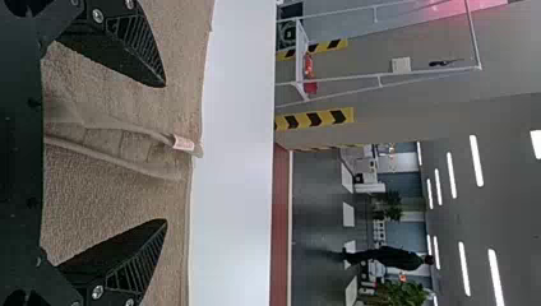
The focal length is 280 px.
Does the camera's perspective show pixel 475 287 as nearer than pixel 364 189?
Yes

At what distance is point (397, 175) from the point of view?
1215.4cm

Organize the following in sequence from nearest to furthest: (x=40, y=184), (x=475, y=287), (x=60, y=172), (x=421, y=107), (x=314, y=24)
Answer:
(x=40, y=184) < (x=60, y=172) < (x=421, y=107) < (x=314, y=24) < (x=475, y=287)

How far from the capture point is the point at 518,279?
407.0cm

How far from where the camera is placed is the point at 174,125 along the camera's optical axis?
0.917 feet

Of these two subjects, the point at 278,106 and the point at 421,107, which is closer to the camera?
the point at 421,107

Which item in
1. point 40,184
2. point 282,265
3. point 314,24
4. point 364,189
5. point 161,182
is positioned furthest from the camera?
point 364,189

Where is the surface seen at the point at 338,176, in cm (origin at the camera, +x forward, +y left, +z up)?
(622.7, -144.0, -55.6)

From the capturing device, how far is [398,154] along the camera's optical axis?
39.595 ft

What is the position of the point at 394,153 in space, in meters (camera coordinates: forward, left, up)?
(12.134, -5.281, -0.079)

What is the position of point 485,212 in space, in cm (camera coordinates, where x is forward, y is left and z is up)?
(517.3, -397.5, -114.1)

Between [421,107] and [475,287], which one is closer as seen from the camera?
[421,107]

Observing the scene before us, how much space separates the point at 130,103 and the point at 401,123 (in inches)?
88.09

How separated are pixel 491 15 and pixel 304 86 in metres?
1.353

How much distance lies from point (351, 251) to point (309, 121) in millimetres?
5847

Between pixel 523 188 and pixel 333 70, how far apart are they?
3410 millimetres

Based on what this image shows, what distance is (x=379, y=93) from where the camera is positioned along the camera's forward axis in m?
2.048

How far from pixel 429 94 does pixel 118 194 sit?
2.114 meters

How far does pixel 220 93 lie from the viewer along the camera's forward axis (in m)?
0.381

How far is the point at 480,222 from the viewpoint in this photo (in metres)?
5.513

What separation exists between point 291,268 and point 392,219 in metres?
10.463

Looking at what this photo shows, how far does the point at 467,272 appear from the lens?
6691 mm

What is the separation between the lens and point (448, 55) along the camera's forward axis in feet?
6.293
